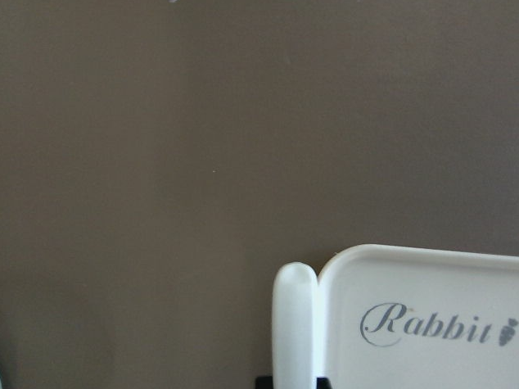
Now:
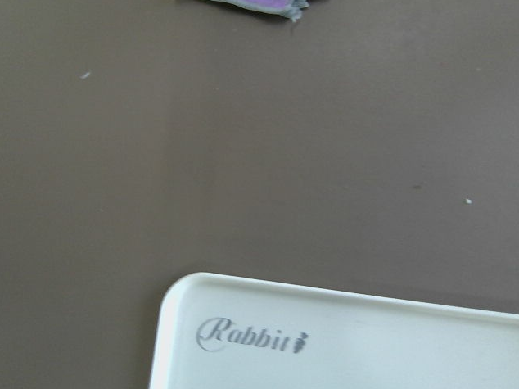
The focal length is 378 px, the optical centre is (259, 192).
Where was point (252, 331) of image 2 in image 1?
[438, 319]
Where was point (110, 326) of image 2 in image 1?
[239, 319]
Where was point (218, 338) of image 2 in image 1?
[391, 330]
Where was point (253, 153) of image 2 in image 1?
[420, 83]
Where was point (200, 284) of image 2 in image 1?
[358, 260]
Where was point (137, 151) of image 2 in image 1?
[256, 95]
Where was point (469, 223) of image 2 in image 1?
out of view
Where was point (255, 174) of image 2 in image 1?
[425, 110]
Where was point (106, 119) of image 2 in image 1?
[212, 56]
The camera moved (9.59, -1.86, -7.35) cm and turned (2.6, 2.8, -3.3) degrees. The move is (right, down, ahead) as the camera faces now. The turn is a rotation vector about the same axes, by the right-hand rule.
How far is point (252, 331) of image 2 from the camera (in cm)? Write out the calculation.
Same point in image 1: (438, 319)
Lens distortion: small
With the camera's turn undone = (438, 319) rotated by (-2.6, -2.8, 3.3) degrees = (411, 345)
Parallax in x = 411 − 252 = 159 px
Pixels from centre = 411 − 259 = 152 px
Depth = (focal length × move right − pixels from centre × move ahead) / parallax = (378 × 9.59 − 152 × (-7.35)) / 159 = (3625.02 − (-1117.2)) / 159 = 4742.22 / 159 = 29.8 cm
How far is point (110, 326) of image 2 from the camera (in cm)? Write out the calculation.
Same point in image 1: (239, 319)
Lens distortion: small
With the camera's turn undone = (239, 319) rotated by (-2.6, -2.8, 3.3) degrees = (212, 337)
Parallax in x = 212 − 110 = 102 px
Pixels from centre = 212 − 259 = -47 px
Depth = (focal length × move right − pixels from centre × move ahead) / parallax = (378 × 9.59 − (-47) × (-7.35)) / 102 = (3625.02 − 345.45) / 102 = 3279.57 / 102 = 32.2 cm
